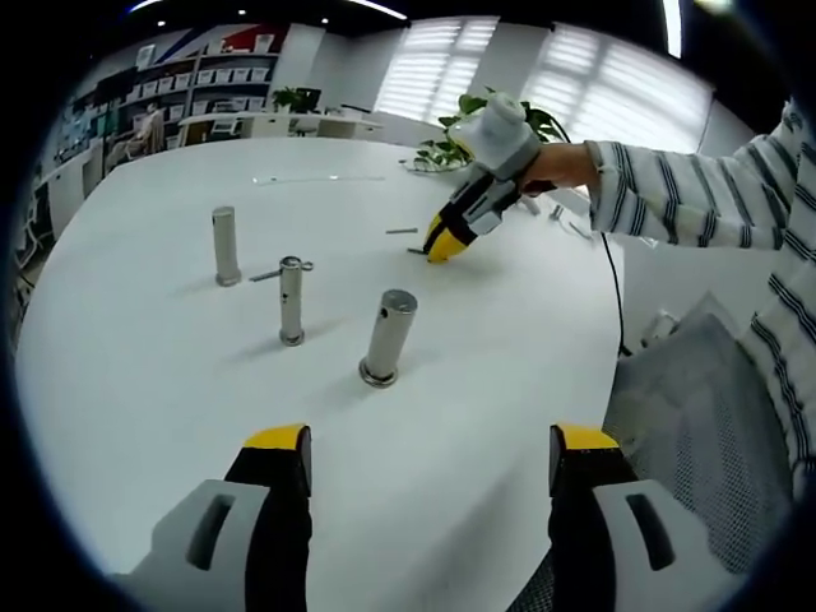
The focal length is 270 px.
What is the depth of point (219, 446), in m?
0.100
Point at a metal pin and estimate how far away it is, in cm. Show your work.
Position in the image: (398, 305)
Edges: (372, 333), (404, 343)
Span in pixels = √((404 - 372)² + (343 - 333)²) = 34 px
Actual span ≈ 1.9 cm
Depth = focal length × actual span / span in pixels = 270 × 1.9 / 34 = 15.1 cm
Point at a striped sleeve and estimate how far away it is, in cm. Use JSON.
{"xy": [635, 203], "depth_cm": 19.7}
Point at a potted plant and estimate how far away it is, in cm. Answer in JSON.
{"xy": [437, 156], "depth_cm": 69.6}
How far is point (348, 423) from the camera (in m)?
0.144
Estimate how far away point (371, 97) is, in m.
3.160
